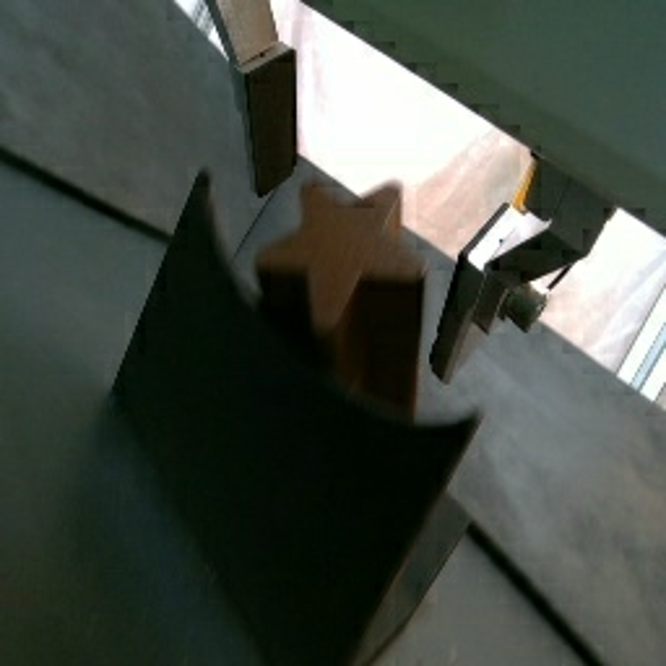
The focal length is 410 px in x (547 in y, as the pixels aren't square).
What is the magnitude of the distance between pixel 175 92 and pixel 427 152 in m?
0.34

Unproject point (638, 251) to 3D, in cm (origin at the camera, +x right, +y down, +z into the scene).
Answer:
(35.9, -7.3, 46.1)

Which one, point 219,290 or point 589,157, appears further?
point 219,290

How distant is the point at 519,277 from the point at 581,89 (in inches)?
1.62

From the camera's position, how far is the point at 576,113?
0.06 metres

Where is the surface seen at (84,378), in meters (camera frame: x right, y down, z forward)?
(-0.093, 0.012, 0.157)

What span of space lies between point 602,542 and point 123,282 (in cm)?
35.5

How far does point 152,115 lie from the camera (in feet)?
1.26

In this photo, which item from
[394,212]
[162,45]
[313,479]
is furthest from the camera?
[162,45]

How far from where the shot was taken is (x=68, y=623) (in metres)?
0.09

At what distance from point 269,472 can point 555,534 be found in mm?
263

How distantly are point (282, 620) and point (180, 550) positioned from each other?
0.04m

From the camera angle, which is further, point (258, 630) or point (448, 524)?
point (448, 524)

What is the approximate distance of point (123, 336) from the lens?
0.20 m

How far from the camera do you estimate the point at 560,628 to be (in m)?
0.26

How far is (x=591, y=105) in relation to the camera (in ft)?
0.20

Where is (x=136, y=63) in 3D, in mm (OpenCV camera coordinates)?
(-176, -191, 378)

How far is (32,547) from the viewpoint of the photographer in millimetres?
95

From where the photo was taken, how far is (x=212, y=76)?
1.527 ft

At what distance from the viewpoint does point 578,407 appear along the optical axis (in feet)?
1.17

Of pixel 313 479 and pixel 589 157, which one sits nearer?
pixel 589 157

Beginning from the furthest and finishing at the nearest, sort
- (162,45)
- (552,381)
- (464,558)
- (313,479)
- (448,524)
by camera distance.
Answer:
(162,45) → (552,381) → (464,558) → (448,524) → (313,479)

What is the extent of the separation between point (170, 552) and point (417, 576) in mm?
104
